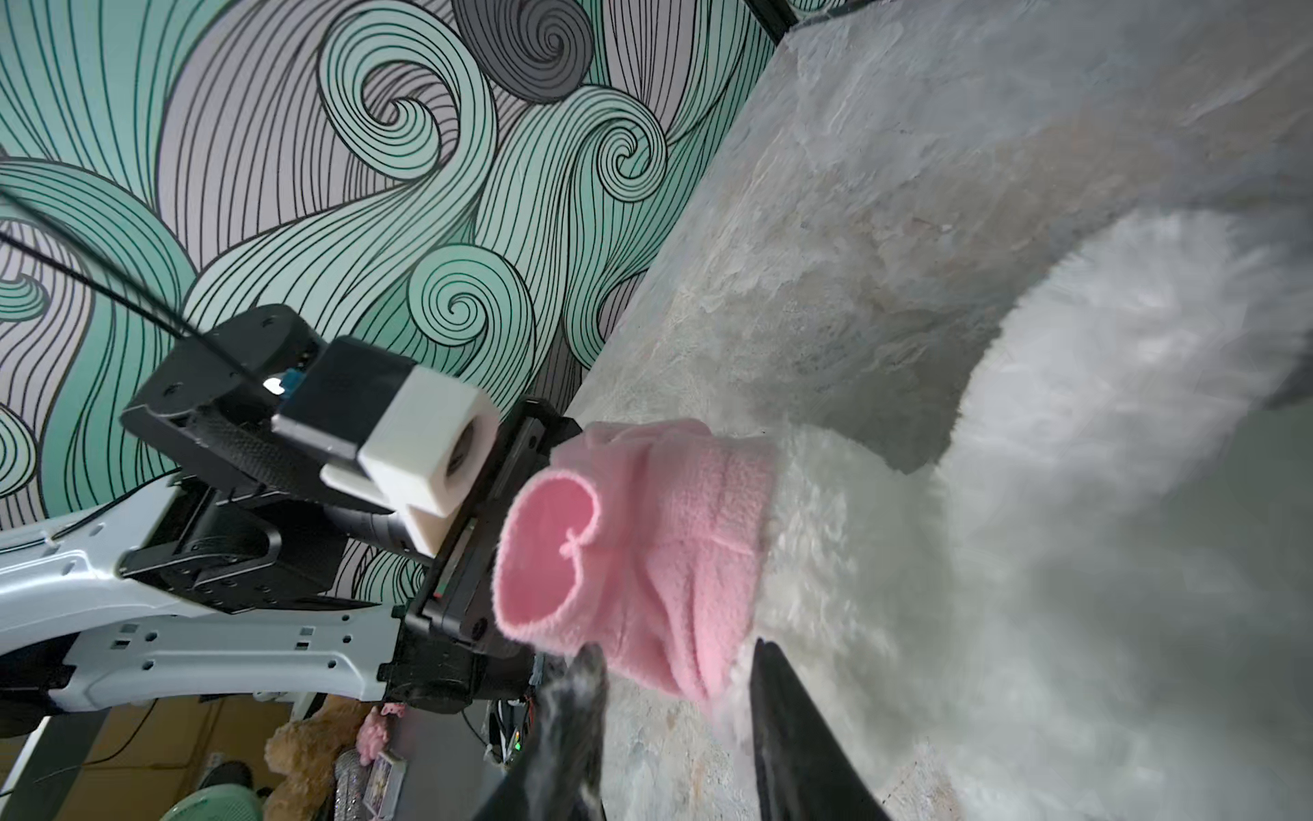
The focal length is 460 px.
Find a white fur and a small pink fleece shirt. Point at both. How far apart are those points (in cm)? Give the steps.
White fur: at (1037, 614), depth ~ 10.6 cm
Small pink fleece shirt: at (631, 531), depth ~ 14.8 cm
Offset in the image plane ~ 9.7 cm
Depth offset = 14.8 - 10.6 = 4.2 cm
Total distance = sqrt(offset in the image plane**2 + depth offset**2) = sqrt(9.7**2 + 4.2**2) = 10.6 cm
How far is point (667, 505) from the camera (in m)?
0.15
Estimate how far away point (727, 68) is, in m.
0.65
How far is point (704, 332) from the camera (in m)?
0.50
